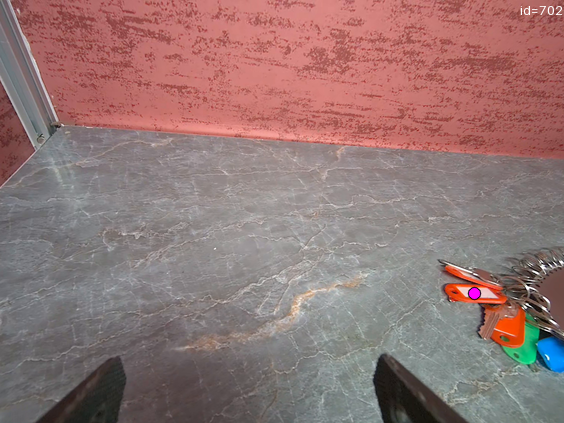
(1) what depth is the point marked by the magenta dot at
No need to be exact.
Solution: Approximately 24 cm
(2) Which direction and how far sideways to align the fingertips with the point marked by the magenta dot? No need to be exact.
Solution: Right: 21 cm
